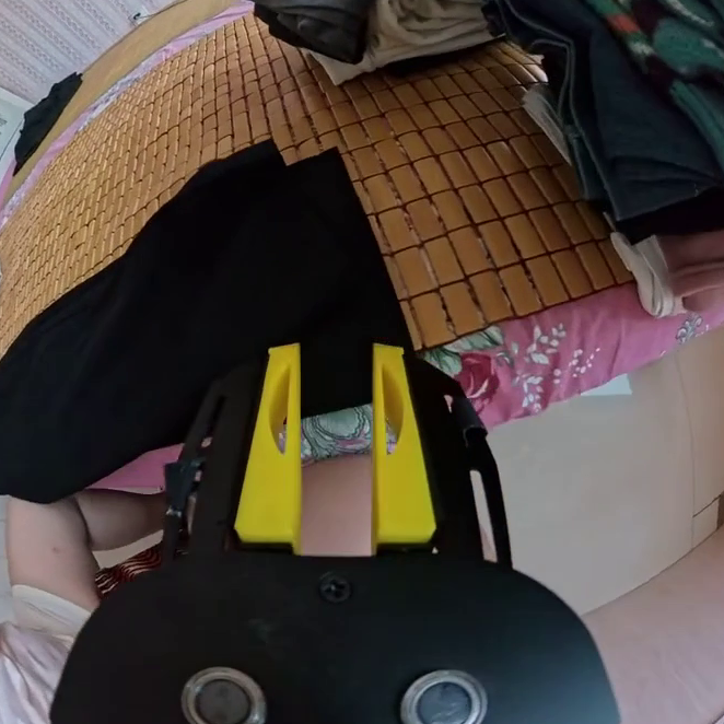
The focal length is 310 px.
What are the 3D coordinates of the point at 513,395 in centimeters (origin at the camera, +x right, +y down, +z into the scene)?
(12.5, 2.8, 23.7)

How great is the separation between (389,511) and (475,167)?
0.983ft

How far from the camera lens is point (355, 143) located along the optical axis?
0.895ft

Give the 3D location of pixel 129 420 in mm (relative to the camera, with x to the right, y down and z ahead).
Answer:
(-254, 68, 275)

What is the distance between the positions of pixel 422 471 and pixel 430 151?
11.84 inches

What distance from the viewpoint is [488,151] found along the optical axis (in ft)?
0.805

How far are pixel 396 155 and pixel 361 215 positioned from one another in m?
0.081

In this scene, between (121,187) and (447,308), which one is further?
(121,187)

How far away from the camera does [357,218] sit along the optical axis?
0.257 meters

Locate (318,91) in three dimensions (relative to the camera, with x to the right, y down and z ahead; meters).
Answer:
(-0.048, -0.345, 0.297)

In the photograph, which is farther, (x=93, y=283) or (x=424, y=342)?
(x=93, y=283)

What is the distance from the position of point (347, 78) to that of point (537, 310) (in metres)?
0.348

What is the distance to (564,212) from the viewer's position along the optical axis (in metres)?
0.224

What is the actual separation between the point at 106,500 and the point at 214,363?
0.559 meters

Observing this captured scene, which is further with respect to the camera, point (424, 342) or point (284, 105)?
point (284, 105)

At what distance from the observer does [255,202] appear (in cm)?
27.3

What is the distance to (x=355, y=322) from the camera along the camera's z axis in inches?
9.75

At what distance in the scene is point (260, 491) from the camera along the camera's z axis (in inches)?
2.61

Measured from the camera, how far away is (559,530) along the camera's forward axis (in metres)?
0.682

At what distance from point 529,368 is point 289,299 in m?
0.209

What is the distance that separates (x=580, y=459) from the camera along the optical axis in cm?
69.7
